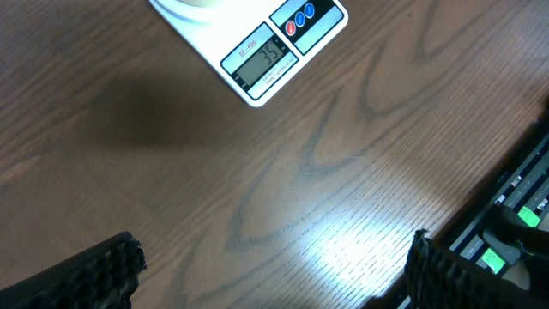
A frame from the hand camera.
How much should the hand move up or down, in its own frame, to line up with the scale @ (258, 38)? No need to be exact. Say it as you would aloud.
five centimetres up
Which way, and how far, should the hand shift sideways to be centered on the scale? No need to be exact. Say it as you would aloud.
two centimetres to the left
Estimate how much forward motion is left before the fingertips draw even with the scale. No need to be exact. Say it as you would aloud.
twenty-five centimetres
